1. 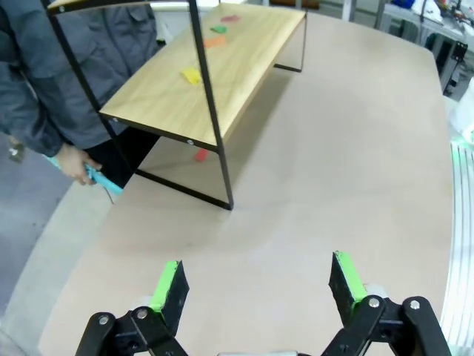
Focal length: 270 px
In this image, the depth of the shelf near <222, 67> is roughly 38 cm.
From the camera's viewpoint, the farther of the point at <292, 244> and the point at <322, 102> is the point at <322, 102>.
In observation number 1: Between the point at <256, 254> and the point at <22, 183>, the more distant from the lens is the point at <22, 183>.
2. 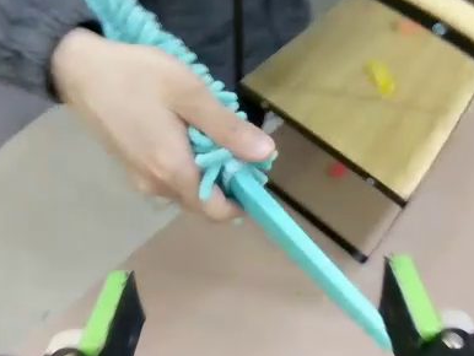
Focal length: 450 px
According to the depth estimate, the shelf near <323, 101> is 42 cm from the camera.
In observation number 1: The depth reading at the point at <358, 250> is 38 cm.
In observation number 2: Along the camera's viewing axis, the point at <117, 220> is 153 cm out.
